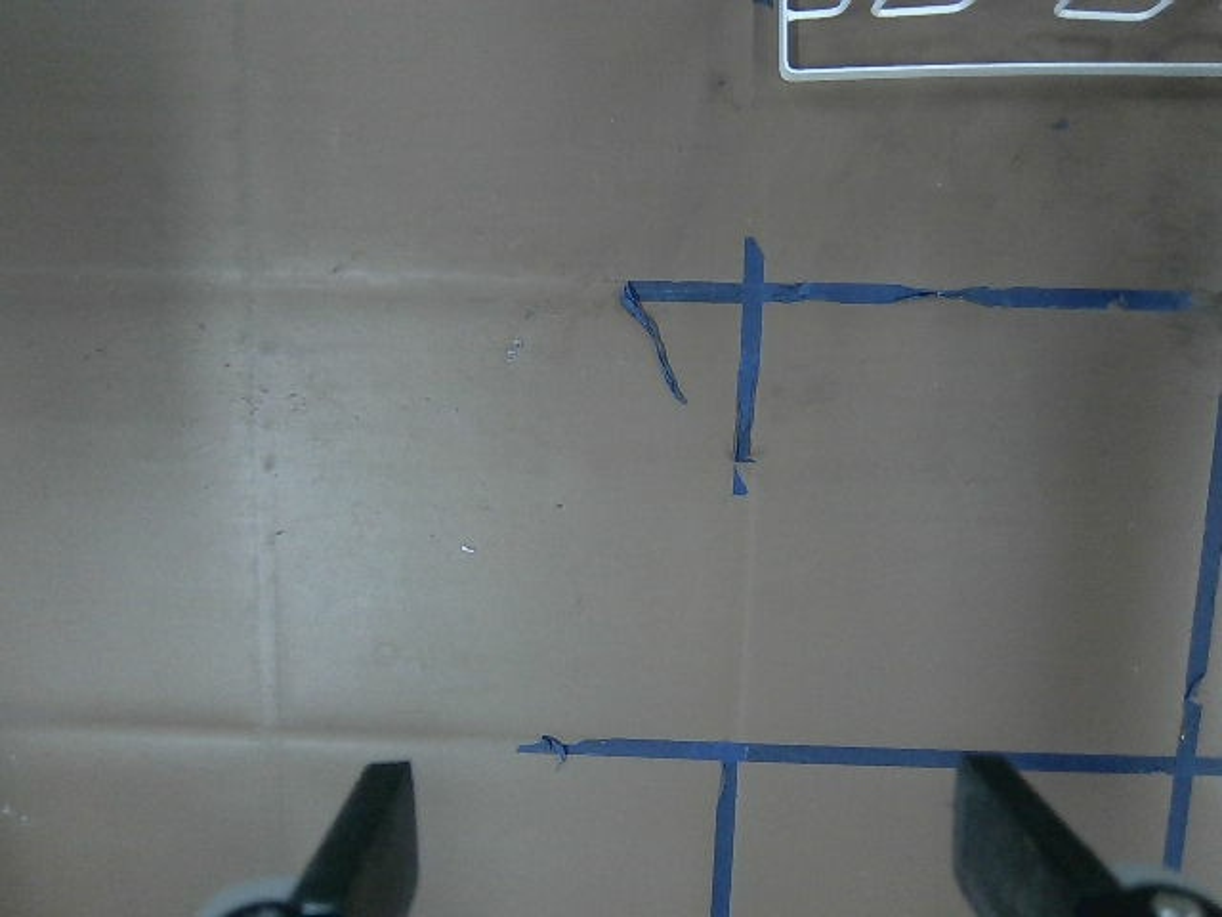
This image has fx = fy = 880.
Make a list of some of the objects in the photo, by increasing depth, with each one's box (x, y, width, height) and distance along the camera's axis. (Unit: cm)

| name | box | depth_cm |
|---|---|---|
| blue tape strip | [735, 237, 31, 225] | 43.7 |
| blue tape strip | [630, 281, 567, 32] | 44.0 |
| blue tape strip | [710, 762, 29, 155] | 47.8 |

